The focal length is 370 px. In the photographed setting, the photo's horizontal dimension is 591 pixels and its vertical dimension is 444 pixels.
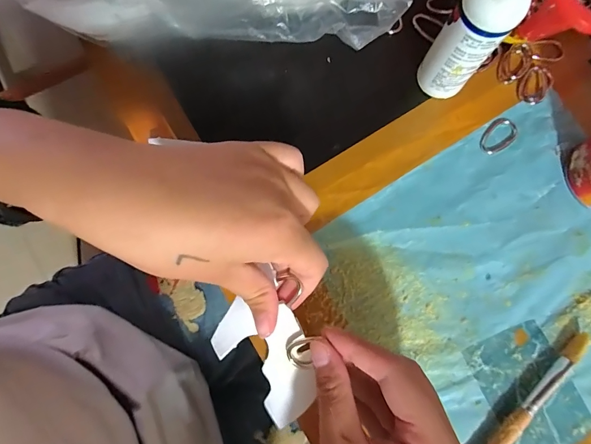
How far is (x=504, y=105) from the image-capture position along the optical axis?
302mm

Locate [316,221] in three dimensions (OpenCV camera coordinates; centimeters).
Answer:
(1.6, -0.1, 27.9)

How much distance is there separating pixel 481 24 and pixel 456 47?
2.3cm

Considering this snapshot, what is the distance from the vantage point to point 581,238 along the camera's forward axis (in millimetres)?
280

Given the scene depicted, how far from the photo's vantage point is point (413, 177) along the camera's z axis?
0.29 metres

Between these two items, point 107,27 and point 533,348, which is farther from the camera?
point 107,27

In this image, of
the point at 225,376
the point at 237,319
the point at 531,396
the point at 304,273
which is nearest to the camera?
the point at 304,273

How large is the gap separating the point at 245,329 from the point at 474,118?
0.798ft

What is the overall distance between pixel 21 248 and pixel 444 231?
123.7 centimetres

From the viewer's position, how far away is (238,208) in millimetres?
164

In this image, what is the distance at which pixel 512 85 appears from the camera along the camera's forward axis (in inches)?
11.98

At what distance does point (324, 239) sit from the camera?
277 millimetres

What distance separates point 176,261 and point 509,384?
0.24 metres

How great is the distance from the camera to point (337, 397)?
18.5 centimetres

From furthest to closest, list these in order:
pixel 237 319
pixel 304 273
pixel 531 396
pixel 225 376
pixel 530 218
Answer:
pixel 225 376, pixel 530 218, pixel 531 396, pixel 237 319, pixel 304 273

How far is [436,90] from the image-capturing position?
29.4 centimetres

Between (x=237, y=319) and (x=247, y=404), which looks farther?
(x=247, y=404)

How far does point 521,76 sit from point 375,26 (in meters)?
0.14

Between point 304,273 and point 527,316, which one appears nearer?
point 304,273

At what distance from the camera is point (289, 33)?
0.28 m

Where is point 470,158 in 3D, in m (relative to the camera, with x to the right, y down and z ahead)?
(0.139, -0.050, 0.292)

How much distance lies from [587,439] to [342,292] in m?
0.19

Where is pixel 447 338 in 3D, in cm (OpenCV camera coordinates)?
(10.9, 8.4, 26.4)
